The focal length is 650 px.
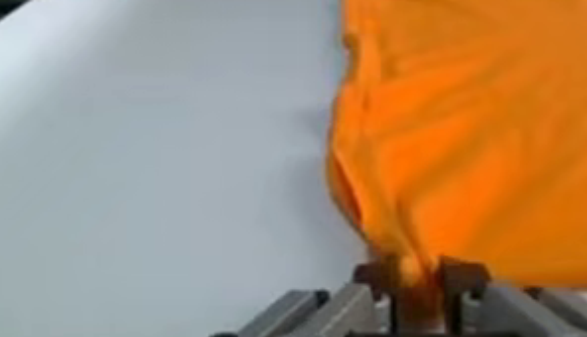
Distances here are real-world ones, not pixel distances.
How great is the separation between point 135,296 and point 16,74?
0.849 feet

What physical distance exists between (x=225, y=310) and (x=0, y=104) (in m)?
0.243

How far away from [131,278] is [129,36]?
0.281 m

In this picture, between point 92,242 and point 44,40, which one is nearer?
point 92,242

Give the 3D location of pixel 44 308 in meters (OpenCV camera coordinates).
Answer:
(-0.085, 0.048, 0.244)

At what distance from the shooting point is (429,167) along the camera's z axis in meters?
0.288

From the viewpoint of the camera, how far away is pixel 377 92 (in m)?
0.354

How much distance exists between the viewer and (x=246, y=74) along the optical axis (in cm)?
40.9

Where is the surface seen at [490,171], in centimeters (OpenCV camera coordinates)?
(8.8, 0.1, 28.2)

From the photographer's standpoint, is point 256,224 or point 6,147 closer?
point 256,224

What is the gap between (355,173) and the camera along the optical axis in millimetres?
269

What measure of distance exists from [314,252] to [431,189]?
5.8 cm

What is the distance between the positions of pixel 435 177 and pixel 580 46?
0.612 feet

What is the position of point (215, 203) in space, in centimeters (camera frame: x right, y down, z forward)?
(-3.2, 1.4, 28.8)

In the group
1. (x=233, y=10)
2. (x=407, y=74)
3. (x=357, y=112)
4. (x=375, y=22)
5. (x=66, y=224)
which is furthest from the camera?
(x=233, y=10)

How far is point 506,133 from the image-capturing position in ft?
1.009

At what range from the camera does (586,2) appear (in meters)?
0.469

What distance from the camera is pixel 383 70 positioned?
38.8 cm

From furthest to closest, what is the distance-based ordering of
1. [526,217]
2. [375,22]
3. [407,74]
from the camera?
[375,22], [407,74], [526,217]

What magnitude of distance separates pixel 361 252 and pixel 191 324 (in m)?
0.066

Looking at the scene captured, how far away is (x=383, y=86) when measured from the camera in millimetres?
361

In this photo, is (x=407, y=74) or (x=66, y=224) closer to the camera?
(x=66, y=224)

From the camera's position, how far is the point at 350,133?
0.306m
